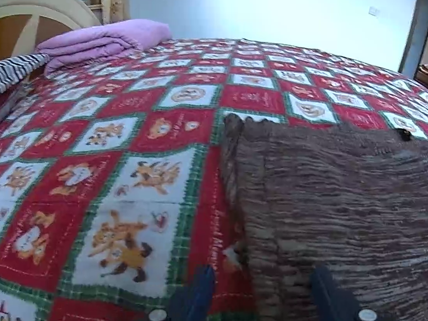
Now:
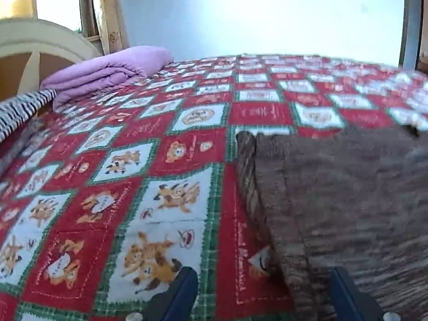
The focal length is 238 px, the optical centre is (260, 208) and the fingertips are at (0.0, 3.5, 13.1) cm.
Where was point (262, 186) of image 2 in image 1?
[240, 167]
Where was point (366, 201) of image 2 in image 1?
[346, 194]
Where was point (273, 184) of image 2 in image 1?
[252, 166]
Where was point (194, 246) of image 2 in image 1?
[167, 230]
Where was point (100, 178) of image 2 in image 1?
[80, 149]
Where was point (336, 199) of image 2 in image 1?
[317, 190]
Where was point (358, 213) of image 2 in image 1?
[337, 205]
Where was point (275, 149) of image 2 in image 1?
[260, 132]
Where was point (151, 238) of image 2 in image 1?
[124, 218]
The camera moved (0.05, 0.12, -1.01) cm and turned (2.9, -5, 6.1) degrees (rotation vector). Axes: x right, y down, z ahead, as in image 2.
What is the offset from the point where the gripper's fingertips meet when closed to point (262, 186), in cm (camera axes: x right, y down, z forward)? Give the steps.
Match in image 1: (240, 167)
Lens distortion: small
Corrected for the turn = (240, 167) rotated by (-2.9, 5, -6.1) degrees = (257, 181)
Disparity in x = 257 - 262 = -5 px, too small to triangulate
Depth ≈ 18.5 cm
Right of the camera = (x - centre x) * depth / focal length = (262 - 260) * 18.5 / 238 = 0.2 cm
Down from the camera = (y - centre y) * depth / focal length = (186 - 208) * 18.5 / 238 = -1.7 cm
Offset = (right, down, depth) - fingertips = (0.2, -1.7, 18.5) - (0.0, 3.5, 13.1) = (0.2, -5.2, 5.4) cm
Would the fingertips close on that exact spot? no
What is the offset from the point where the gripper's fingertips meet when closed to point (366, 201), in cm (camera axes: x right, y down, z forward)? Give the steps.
Match in image 1: (346, 194)
Lens distortion: too large to triangulate
Depth ≈ 17.4 cm
Right of the camera ≈ 8.3 cm
Down from the camera ≈ -0.6 cm
Offset = (right, down, depth) - fingertips = (8.3, -0.6, 17.4) - (0.0, 3.5, 13.1) = (8.3, -4.1, 4.3) cm
Would the fingertips close on that exact spot? no
